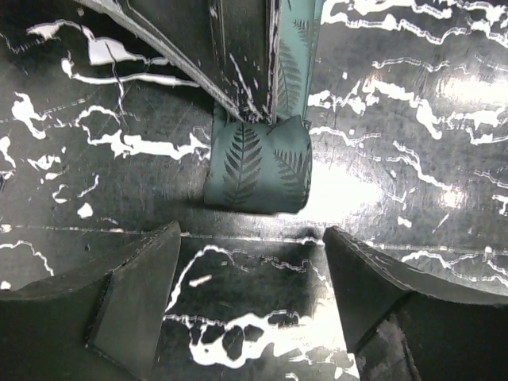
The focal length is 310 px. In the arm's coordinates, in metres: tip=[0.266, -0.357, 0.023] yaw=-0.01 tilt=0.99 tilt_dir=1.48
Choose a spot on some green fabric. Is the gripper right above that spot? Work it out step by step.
Green fabric: at (259, 172)
Going straight down, the gripper lands at: (249, 233)
Offset right in the picture ≈ 0.000 m
Offset up in the picture ≈ 0.025 m
Picture right, in the arm's axes = (cos(yaw), sin(yaw)) = (cos(-0.01), sin(-0.01)) = (1.000, -0.010)
Picture up, in the arm's axes = (-sin(yaw), cos(yaw)) = (0.010, 1.000)
Move = offset right × picture right + offset up × picture up = 0.000 × (1.000, -0.010) + 0.025 × (0.010, 1.000) = (0.000, 0.025) m
New position = tip + move = (0.266, -0.357) + (0.000, 0.025) = (0.266, -0.332) m
Length of the move = √(0.000² + 0.025²) = 0.025 m
Lined up (within 0.02 m)? 0.025 ≥ 0.02, so no
